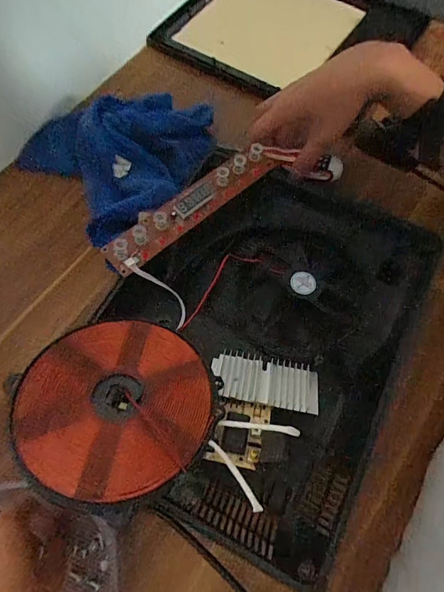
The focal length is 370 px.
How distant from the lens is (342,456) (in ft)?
1.10

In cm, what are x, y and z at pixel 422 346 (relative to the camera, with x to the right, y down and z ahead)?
(20.6, 5.2, 38.3)

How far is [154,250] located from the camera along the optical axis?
370 millimetres

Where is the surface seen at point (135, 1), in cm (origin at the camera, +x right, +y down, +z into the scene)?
(-15.3, -52.2, 66.0)

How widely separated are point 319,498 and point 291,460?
3.7cm

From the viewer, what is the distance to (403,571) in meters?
0.29

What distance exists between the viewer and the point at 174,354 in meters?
0.33

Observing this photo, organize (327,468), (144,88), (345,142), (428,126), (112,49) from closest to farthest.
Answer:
(327,468)
(428,126)
(345,142)
(144,88)
(112,49)

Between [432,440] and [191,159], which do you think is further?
[191,159]

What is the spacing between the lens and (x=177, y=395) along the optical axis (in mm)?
308

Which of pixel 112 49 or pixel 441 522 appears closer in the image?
pixel 441 522

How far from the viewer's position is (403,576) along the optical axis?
28.9cm

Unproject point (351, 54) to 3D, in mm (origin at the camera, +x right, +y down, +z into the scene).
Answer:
(122, -228, 351)

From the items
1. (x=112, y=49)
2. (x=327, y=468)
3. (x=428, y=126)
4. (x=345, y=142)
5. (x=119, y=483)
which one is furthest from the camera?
(x=112, y=49)

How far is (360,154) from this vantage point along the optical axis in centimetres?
42.3

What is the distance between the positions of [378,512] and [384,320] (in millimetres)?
178

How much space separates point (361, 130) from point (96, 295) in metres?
0.34

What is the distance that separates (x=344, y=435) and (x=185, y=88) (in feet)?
1.83

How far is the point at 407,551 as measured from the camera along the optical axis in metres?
0.30

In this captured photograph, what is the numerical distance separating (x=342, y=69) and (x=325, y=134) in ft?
0.22

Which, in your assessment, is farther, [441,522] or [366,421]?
[366,421]

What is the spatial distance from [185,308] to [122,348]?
3.04 inches

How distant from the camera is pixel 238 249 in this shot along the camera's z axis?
386mm
